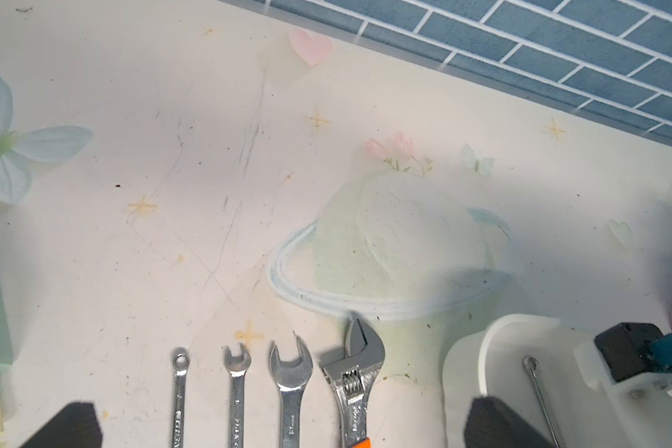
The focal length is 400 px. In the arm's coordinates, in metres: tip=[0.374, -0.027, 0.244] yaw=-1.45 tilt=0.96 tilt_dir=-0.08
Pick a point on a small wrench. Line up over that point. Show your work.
Small wrench: at (181, 359)
Going straight down, the gripper lands at: (195, 394)
Error right in the image ≈ -0.012 m
Error up in the image ≈ 0.022 m
Image right, in the arm's axes = (cos(yaw), sin(yaw)) = (cos(-1.45), sin(-1.45)) = (0.121, -0.993)
Image up, in the arm's axes = (-sin(yaw), cos(yaw)) = (0.993, 0.121)
Move = error right × image right + error up × image up = -0.012 × (0.121, -0.993) + 0.022 × (0.993, 0.121) = (0.020, 0.015) m
New position = tip + move = (0.374, -0.027) + (0.020, 0.015) = (0.394, -0.012) m
Distance to move = √(0.020² + 0.015²) = 0.025 m
Lined up to begin with (within 0.02 m)? 0.025 ≥ 0.02, so no
